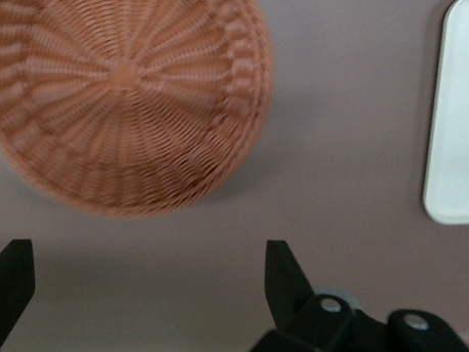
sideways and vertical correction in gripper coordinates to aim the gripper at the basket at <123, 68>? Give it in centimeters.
You'd move 4.9 centimeters to the left and 6.2 centimeters up.
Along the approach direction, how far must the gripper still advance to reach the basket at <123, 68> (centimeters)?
27.4 centimeters ahead.
